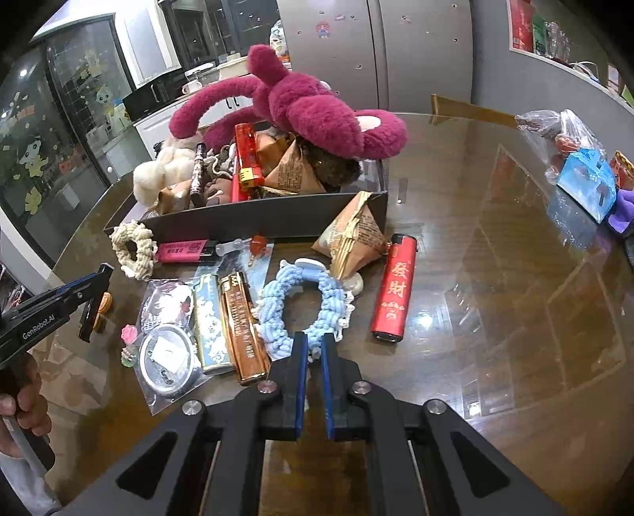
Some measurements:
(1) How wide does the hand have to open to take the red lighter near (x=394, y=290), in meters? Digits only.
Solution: 0.020
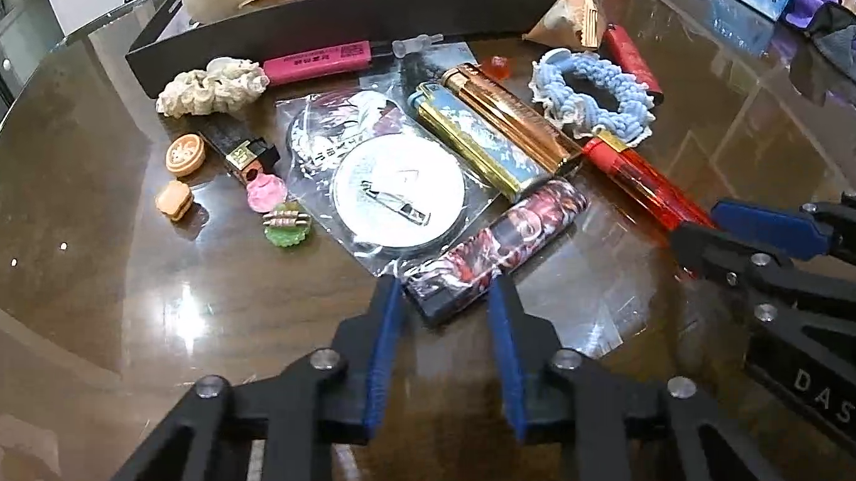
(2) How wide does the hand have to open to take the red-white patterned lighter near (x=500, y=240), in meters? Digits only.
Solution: 0.018
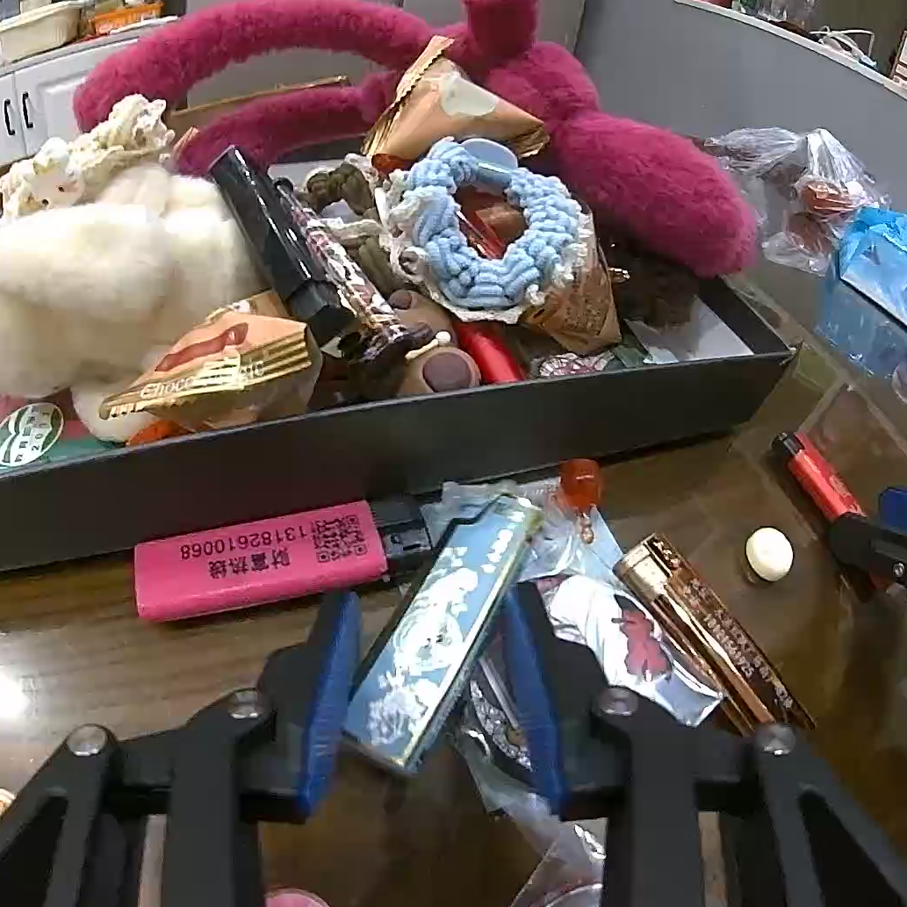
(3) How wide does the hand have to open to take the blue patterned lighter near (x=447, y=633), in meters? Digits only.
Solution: 0.019
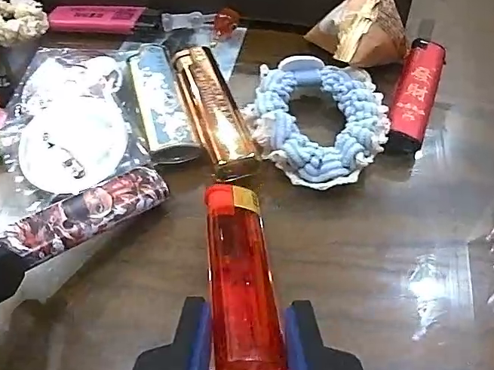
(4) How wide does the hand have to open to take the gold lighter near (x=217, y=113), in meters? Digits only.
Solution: 0.022
